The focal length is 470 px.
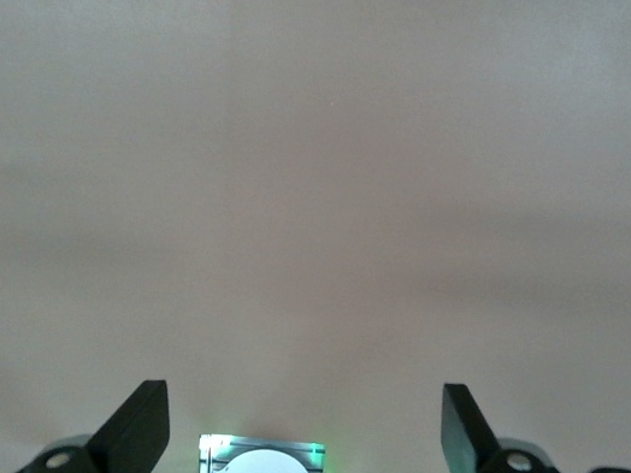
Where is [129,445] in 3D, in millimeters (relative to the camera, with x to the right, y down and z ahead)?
(-49, 55, 126)

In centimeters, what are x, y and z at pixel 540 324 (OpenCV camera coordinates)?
(32.8, 12.8, 66.3)

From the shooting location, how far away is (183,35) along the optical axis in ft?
1.83

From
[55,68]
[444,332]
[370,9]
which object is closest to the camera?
[370,9]

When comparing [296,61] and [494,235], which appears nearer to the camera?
[296,61]

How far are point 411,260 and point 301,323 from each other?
0.18 meters

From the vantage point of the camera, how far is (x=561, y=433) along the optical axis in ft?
2.38

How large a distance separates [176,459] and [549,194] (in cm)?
69.9

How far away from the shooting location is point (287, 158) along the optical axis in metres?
0.60

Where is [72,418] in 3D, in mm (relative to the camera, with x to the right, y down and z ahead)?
(-378, 284, 752)

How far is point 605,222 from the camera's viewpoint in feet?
2.00

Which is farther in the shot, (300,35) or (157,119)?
(157,119)

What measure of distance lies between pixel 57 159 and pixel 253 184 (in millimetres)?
255

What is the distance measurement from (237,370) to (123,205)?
290mm

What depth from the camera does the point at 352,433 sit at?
74.1cm

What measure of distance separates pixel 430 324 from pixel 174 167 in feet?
1.36

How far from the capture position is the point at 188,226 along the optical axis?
2.095ft

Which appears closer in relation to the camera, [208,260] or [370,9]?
[370,9]

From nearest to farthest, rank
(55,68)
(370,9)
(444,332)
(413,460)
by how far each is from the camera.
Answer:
(370,9), (55,68), (444,332), (413,460)

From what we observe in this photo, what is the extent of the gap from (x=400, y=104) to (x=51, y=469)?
21.17 inches

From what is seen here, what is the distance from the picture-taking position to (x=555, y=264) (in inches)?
24.87

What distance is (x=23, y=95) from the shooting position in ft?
1.94

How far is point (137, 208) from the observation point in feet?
2.08
